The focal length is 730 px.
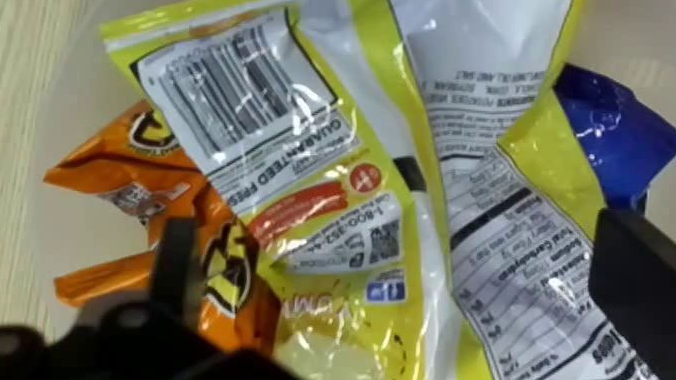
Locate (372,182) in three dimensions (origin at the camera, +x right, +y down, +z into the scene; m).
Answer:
(0.008, -0.002, 0.186)

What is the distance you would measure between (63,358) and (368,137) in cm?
9.6

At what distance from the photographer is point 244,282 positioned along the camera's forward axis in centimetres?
19.9

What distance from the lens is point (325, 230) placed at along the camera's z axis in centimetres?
19.0

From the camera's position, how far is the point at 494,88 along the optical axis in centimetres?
18.1

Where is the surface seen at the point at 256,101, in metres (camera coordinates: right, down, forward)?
(-0.020, -0.022, 0.180)

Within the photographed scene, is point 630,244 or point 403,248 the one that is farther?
point 403,248

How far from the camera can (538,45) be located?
17.7cm

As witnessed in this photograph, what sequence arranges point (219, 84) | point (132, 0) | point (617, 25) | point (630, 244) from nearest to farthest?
point (630, 244) < point (219, 84) < point (132, 0) < point (617, 25)

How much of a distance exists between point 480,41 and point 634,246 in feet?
0.192

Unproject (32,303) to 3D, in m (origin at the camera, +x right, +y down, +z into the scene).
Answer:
(-0.134, 0.050, 0.310)

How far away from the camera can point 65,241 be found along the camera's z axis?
22.1 centimetres

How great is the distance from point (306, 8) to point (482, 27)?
41 mm

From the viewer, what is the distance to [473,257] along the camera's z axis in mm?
194

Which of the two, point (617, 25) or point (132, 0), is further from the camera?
point (617, 25)

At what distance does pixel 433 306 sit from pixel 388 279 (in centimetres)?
1.3

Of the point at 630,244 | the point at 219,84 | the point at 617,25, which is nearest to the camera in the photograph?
the point at 630,244

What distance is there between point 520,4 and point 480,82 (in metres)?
0.020

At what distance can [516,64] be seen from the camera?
0.179 m

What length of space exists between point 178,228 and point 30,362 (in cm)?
5.0

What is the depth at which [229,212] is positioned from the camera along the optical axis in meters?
0.197

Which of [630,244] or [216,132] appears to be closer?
[630,244]

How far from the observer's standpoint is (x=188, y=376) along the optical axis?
0.093m
